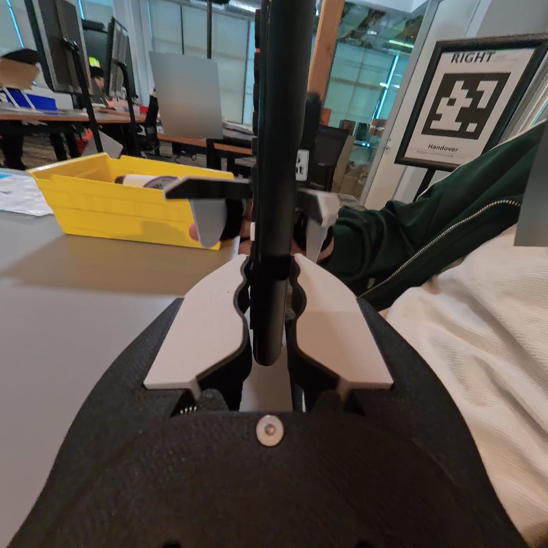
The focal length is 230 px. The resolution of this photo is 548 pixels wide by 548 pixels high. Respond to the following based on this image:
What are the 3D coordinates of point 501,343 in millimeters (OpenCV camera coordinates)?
(194, 59, 197)

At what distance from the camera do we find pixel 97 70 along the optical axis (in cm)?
330.6

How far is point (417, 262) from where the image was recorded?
13.23 inches

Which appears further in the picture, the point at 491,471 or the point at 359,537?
the point at 491,471

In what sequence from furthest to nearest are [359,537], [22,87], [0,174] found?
1. [22,87]
2. [0,174]
3. [359,537]

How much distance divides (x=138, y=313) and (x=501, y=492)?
0.352m

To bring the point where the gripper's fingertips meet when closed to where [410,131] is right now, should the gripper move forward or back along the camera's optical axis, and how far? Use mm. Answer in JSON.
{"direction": "forward", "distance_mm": 598}

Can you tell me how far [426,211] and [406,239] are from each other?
5.0 cm

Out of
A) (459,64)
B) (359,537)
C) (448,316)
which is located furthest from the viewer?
(459,64)

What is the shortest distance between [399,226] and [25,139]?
6114mm

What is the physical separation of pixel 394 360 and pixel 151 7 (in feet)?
26.094

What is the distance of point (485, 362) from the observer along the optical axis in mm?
185

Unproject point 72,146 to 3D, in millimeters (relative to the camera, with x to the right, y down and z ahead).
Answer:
(-2250, -1429, 2573)

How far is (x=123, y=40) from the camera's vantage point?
3.963 ft

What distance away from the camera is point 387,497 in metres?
0.041

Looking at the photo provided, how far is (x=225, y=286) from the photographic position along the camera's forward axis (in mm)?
100

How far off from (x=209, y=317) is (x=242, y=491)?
52 mm

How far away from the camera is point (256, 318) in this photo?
0.432 feet

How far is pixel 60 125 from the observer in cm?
207.6

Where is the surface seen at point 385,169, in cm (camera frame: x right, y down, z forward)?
(161.5, -151.6, 333.2)

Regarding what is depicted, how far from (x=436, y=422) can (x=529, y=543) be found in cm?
19.3

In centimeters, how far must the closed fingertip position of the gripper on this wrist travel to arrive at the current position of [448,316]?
21.2

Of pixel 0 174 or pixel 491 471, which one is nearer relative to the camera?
pixel 491 471

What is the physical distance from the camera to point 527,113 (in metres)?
1.959

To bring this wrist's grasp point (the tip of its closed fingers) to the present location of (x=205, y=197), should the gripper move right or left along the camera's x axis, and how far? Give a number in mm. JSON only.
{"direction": "left", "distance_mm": 51}

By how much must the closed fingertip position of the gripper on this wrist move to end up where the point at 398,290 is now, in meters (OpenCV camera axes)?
(0.201, 0.036, 0.223)
